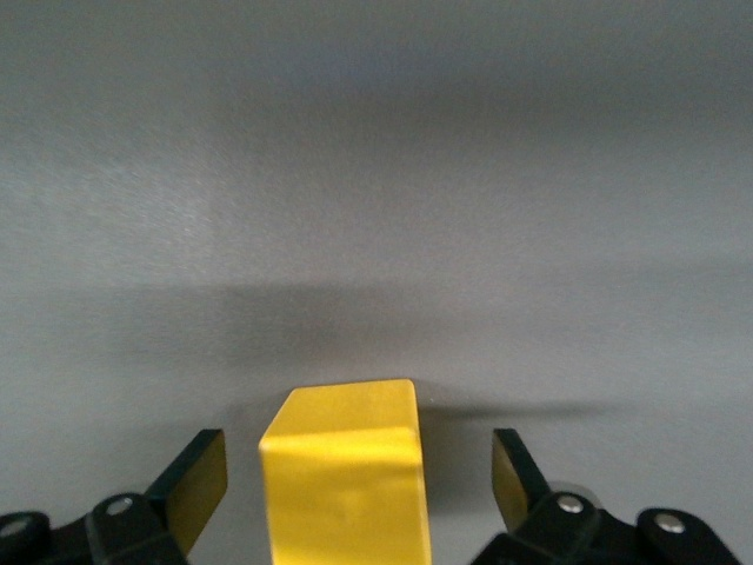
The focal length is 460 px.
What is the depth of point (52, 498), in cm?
19.3
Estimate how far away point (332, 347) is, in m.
0.183
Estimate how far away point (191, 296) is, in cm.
18.3
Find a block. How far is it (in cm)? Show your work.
Position in the image: (344, 470)
Edge pixels: (265, 485), (422, 470)
Size in pixels = √((422 − 265)² + (485 − 470)²) = 158 px
Actual size ≈ 4.6 cm
Depth = focal length × actual size ÷ size in pixels = 460 × 4.6 ÷ 158 = 13.4 cm
